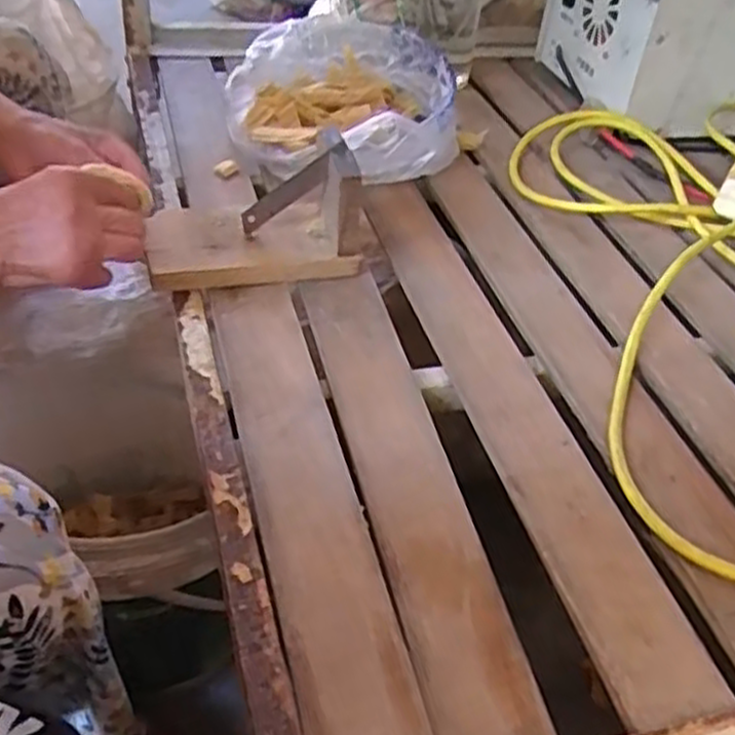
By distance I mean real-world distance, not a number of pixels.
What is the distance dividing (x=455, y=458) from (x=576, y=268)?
0.295 m

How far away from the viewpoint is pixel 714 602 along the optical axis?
45.2 cm

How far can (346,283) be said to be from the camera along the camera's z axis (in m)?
0.628

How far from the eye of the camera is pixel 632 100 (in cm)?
84.5

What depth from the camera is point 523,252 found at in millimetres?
697

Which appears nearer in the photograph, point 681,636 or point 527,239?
point 681,636

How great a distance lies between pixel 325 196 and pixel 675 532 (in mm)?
351

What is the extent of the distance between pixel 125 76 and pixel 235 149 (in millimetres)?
280

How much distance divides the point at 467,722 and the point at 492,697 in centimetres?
1.8

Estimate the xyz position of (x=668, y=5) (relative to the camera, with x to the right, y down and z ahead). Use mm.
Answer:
(292, -350, 785)

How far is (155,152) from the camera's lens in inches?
30.07

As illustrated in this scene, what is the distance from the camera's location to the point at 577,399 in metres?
0.573

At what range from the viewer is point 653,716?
400mm

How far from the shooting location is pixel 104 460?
818 millimetres

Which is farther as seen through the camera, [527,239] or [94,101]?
[94,101]

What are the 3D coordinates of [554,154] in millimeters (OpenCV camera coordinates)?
(189, -215, 819)

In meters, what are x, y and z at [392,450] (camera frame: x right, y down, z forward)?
(0.016, 0.053, 0.522)

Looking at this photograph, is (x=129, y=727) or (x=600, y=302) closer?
(x=129, y=727)

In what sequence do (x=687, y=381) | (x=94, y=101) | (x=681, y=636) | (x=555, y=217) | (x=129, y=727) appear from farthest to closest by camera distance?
1. (x=94, y=101)
2. (x=555, y=217)
3. (x=687, y=381)
4. (x=129, y=727)
5. (x=681, y=636)

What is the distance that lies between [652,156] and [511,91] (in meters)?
0.219

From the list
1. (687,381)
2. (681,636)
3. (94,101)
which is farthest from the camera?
(94,101)

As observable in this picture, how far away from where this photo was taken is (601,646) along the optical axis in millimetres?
427

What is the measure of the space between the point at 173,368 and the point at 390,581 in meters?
0.403
